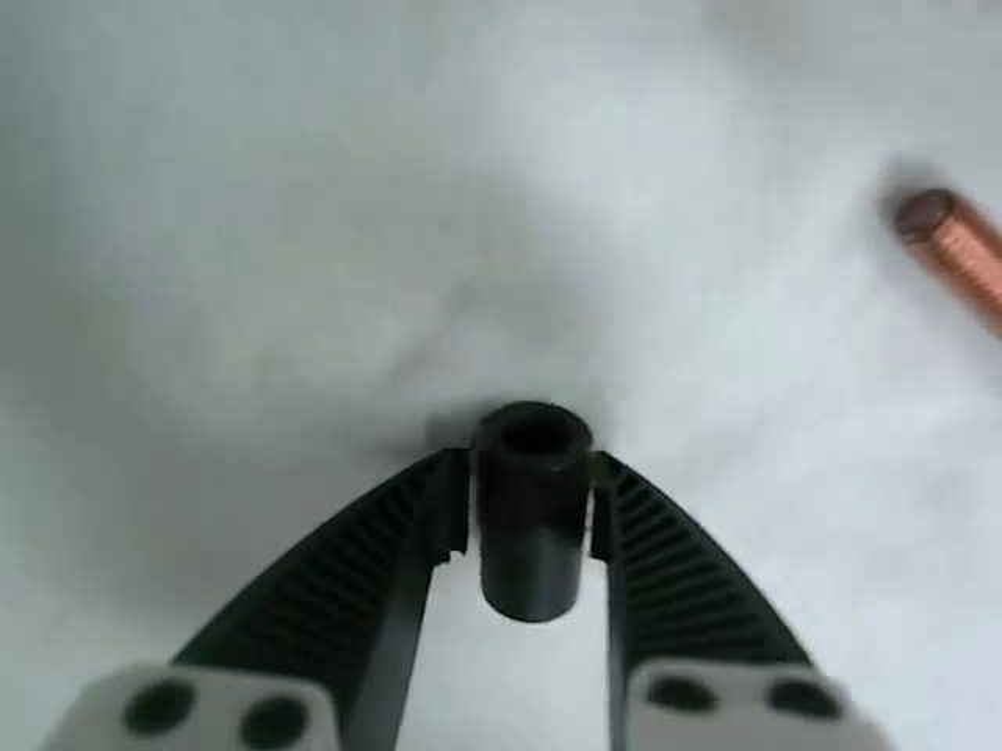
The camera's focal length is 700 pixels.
<question>open gripper how much for the black sleeve? Answer in m.</question>
<answer>about 0.019 m</answer>
<question>Report the depth value at the loose copper bolt. Answer in m.</question>
<answer>about 0.098 m</answer>
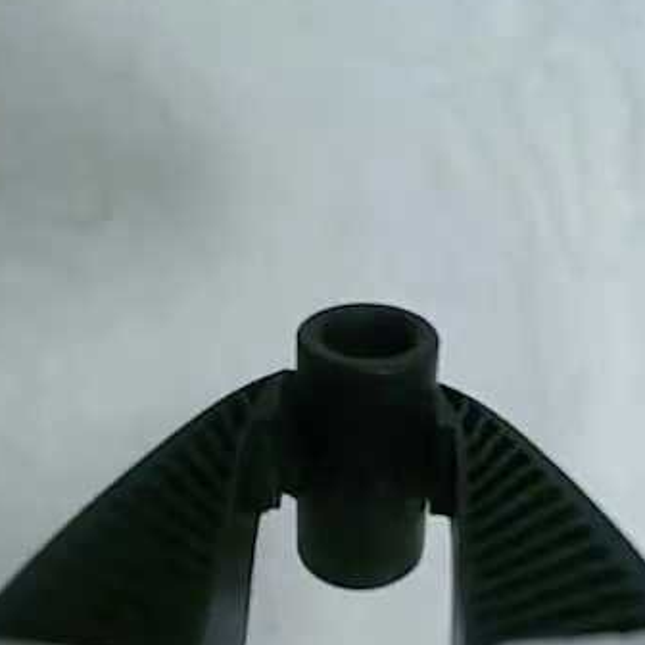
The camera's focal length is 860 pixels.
<question>open gripper how much for the held sleeve? Answer in m.</question>
<answer>about 0.020 m</answer>
<question>Report the depth value at the held sleeve. Answer in m.</question>
<answer>about 0.120 m</answer>
